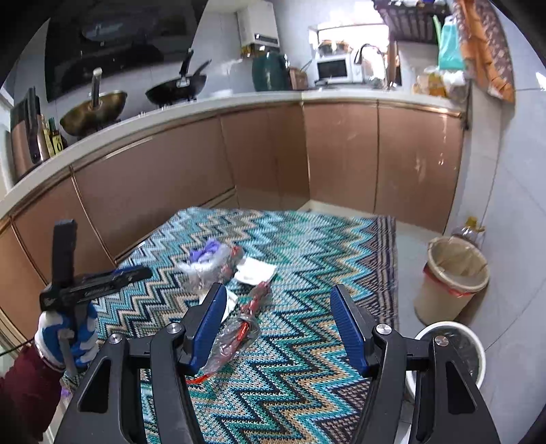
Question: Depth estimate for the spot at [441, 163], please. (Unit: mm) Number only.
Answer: 755

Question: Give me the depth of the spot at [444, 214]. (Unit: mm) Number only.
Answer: 864

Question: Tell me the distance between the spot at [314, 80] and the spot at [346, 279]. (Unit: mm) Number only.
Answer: 1657

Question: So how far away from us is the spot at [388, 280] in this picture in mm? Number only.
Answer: 290

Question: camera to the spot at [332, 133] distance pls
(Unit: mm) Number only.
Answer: 1050

